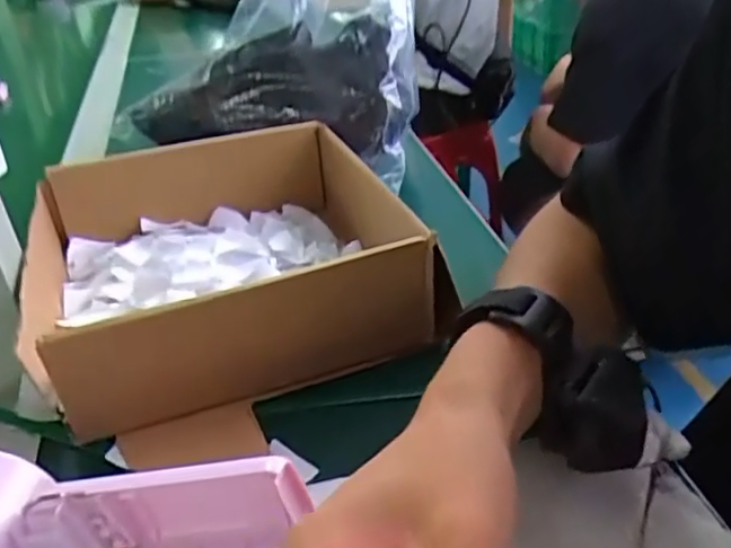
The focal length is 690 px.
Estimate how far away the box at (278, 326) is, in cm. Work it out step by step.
Edges: (19, 295), (458, 295)
Physical size ≈ 28.1 cm
Size in the image = 458 - 19 = 439 px
Depth = focal length * physical size / size in the image = 690 * 28.1 / 439 = 44.2 cm
